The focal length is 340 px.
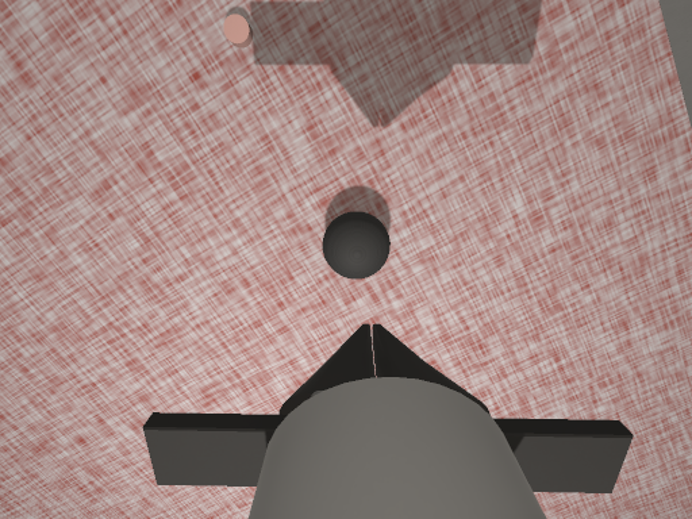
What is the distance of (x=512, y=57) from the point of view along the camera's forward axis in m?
0.272

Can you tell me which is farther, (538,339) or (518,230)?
(538,339)

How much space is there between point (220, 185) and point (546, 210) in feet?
0.955

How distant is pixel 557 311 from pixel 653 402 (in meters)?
0.164

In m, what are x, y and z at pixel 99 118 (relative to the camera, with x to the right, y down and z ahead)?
(-0.204, -0.117, 0.284)

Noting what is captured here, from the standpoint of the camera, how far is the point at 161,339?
345 millimetres

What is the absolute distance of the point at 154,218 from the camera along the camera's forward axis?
12.15 inches

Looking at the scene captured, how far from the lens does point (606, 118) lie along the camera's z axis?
0.938ft

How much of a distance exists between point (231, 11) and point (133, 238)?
20.8 centimetres

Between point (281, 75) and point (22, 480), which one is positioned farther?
point (22, 480)

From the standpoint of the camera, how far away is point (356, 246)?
10.20 inches

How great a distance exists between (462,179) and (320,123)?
13.1 centimetres

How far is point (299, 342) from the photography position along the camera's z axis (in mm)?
346

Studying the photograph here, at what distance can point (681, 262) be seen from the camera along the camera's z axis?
1.061 feet

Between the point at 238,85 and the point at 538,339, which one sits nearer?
the point at 238,85

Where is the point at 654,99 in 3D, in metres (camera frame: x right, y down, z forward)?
(0.254, -0.132, 0.282)

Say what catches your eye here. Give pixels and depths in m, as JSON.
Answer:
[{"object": "cap", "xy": [238, 30], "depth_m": 0.256}, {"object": "ball", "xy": [356, 245], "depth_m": 0.259}]

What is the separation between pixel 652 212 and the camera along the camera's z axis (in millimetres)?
309
